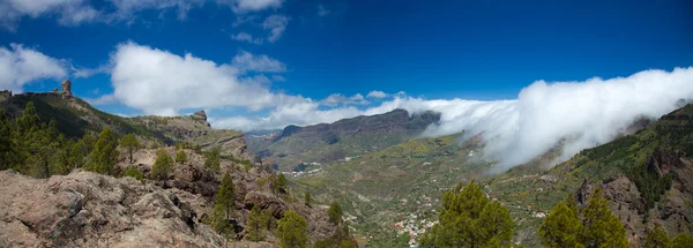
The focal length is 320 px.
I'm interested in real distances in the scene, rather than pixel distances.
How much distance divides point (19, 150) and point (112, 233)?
62.7 m

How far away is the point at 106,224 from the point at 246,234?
55.6 m

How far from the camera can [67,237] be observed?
17.2m

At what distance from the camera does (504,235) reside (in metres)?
38.7

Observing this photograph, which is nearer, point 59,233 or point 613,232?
point 59,233

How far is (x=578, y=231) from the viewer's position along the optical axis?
34.9 m

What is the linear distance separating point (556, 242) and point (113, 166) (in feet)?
292

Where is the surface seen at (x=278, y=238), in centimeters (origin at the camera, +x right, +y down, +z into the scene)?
(-1552, 2627, 7444)

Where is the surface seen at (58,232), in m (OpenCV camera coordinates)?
(-15.15, 5.71, 17.03)

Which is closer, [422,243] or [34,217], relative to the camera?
[34,217]

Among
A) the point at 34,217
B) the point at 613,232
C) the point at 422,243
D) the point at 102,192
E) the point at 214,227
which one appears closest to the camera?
the point at 34,217

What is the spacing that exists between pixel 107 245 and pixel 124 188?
766 cm

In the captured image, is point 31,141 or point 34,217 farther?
point 31,141

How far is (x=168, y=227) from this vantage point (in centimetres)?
2172

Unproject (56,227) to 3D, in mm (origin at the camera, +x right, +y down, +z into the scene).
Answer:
(-15284, 5469, 17047)

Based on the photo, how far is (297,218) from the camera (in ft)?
221

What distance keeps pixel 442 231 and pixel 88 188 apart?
118ft

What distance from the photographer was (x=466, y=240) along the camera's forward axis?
38719 mm

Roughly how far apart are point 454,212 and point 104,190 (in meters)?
37.2

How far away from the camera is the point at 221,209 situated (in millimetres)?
68000

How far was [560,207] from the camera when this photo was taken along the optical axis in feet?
116

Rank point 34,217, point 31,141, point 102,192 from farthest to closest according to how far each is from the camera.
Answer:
point 31,141 > point 102,192 > point 34,217

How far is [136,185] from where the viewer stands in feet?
88.7
